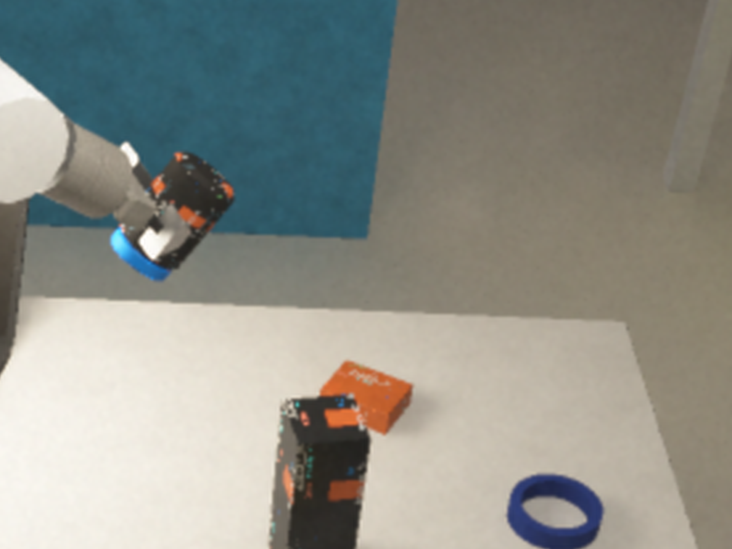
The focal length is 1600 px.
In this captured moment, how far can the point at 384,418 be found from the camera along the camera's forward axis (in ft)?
6.044

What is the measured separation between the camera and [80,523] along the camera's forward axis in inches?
66.01

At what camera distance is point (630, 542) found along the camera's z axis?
1749 mm

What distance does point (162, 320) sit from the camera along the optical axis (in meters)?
1.997

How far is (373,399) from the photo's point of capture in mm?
1858

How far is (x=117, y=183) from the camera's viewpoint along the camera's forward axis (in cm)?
143.4

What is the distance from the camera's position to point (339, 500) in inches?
61.91
